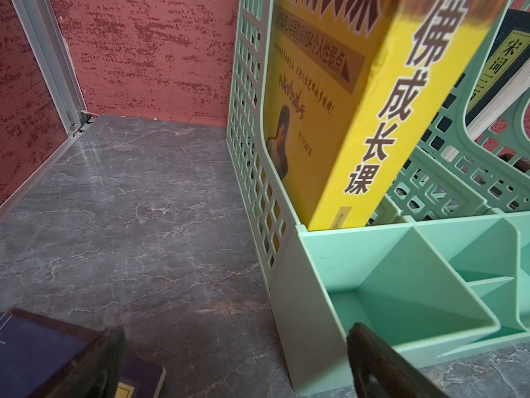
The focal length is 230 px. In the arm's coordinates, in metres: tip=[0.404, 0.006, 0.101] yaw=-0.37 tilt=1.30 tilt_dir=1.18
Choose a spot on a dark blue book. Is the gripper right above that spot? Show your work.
Dark blue book: pixel (21, 349)
Spot straight below the gripper: (221, 390)
Error right in the picture ≈ -0.136 m
Error up in the picture ≈ 0.017 m
Picture right, in the arm's axes = (cos(yaw), sin(yaw)) = (cos(-0.37), sin(-0.37)) = (0.932, -0.362)
Picture up, in the arm's axes = (-sin(yaw), cos(yaw)) = (0.362, 0.932)
Move = error right × picture right + error up × picture up = -0.136 × (0.932, -0.362) + 0.017 × (0.362, 0.932) = (-0.121, 0.065) m
Goal = tip + move = (0.404, 0.006) + (-0.121, 0.065) = (0.283, 0.071) m
Length of the move = √((-0.121)² + 0.065²) = 0.137 m
Lined up (within 0.02 m)? 0.137 ≥ 0.02, so no
